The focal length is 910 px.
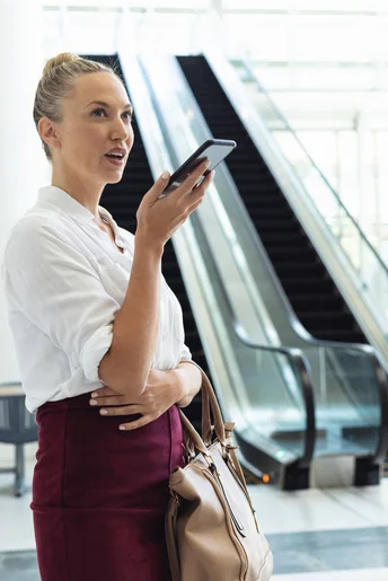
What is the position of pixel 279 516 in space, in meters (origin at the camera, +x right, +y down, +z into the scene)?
(0.56, 1.49, 6.05)

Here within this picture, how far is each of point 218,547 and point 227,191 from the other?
922 centimetres

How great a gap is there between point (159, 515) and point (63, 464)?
0.20 m

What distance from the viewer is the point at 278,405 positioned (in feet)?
24.6

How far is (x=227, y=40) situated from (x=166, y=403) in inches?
615

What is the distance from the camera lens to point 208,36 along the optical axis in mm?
17446

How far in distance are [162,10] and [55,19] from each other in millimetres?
2361

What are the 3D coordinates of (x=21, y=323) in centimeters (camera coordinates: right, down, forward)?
(-32, 6, 171)

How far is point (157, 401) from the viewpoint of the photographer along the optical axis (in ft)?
5.51

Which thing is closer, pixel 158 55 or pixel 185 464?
pixel 185 464

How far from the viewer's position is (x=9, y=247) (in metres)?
1.68

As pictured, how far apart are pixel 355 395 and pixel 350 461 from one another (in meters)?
0.54

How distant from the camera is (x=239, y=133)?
1345 cm

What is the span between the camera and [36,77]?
955cm

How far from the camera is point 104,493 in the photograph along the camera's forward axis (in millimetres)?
1621

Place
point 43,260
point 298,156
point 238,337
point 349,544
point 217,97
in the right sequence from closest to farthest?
1. point 43,260
2. point 349,544
3. point 238,337
4. point 298,156
5. point 217,97

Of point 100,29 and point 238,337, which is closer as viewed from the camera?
point 238,337

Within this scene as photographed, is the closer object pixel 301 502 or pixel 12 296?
pixel 12 296

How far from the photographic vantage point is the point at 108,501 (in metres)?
1.63

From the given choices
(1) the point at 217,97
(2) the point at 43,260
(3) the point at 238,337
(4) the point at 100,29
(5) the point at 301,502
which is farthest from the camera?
(4) the point at 100,29

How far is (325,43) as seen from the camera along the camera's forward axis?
19.3 metres

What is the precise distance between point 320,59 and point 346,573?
52.3 feet

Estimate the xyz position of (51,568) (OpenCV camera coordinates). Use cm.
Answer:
(-26, 50, 166)
